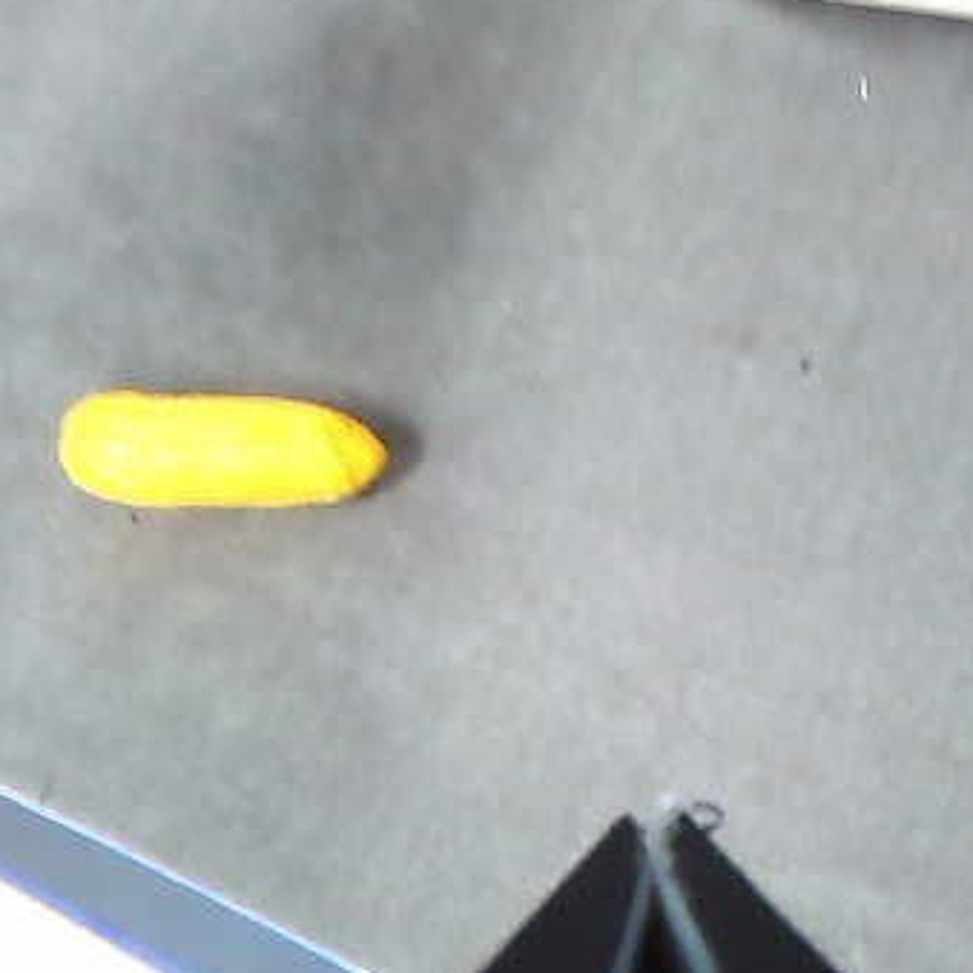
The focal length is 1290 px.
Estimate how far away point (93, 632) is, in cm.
51.7
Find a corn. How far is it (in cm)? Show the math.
Location: (136, 449)
Opposite edges: (58, 449), (386, 449)
Span in the image = 386 − 58 = 328 px
Real span ≈ 13.0 cm
Depth = focal length × real span ÷ span in the image = 1290 × 13.0 ÷ 328 = 51.1 cm
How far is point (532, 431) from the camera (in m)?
0.48
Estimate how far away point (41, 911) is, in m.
0.49
